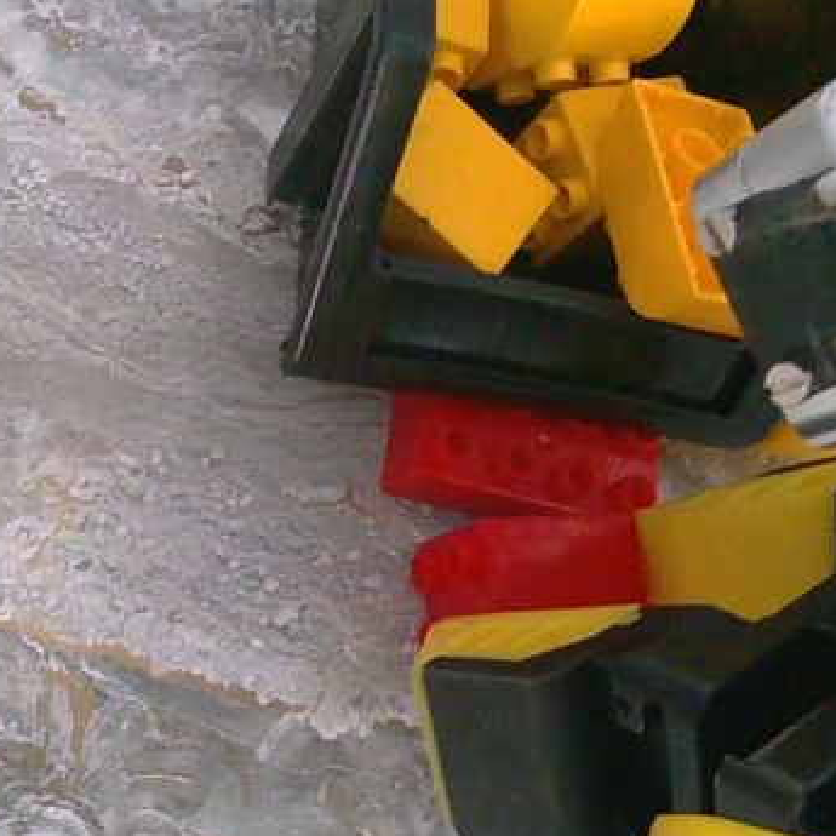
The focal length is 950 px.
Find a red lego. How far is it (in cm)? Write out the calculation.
Position in the image: (464, 456)
Endpoints: (389, 444), (655, 486)
Apparent span = √((655 − 389)² + (486 − 444)²) = 269 px
Actual span ≈ 6.4 cm
Depth = focal length × actual span ÷ apparent span = 950 × 6.4 ÷ 269 = 22.6 cm
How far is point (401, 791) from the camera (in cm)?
21.4
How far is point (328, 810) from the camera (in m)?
0.208
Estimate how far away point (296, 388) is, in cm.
22.6
